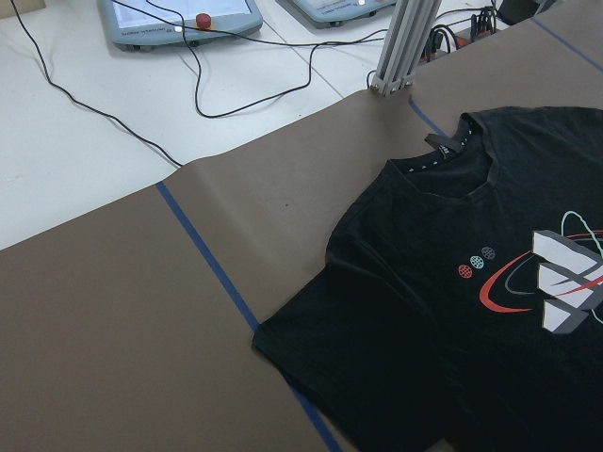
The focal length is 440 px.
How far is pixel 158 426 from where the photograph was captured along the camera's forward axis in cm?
41.2

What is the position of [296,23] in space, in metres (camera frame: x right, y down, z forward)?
(-0.012, -0.448, 0.955)

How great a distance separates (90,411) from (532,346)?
0.467 meters

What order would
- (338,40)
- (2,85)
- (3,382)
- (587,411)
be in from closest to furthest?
(3,382)
(587,411)
(2,85)
(338,40)

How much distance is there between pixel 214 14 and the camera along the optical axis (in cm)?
88.5

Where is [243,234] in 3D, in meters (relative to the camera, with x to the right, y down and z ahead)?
(-0.071, 0.007, 0.532)

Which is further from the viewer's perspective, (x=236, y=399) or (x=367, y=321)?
(x=367, y=321)

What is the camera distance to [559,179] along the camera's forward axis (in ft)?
2.091

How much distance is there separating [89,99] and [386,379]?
0.675 m

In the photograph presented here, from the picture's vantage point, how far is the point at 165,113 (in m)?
0.769

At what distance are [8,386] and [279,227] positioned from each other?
1.055ft

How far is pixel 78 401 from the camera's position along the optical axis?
1.364ft

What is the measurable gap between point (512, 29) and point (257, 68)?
1.627ft

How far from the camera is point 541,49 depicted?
0.816 m

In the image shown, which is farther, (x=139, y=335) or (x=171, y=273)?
(x=171, y=273)

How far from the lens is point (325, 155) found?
614 mm

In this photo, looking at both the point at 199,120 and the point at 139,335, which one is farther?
the point at 199,120

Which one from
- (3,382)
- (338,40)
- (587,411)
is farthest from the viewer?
(338,40)

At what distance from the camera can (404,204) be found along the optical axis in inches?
22.57

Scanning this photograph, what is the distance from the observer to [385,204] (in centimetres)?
56.9

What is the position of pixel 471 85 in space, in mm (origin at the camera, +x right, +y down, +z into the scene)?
(284, -241, 734)

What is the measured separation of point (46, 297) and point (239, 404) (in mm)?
236

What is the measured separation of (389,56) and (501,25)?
60.1 cm
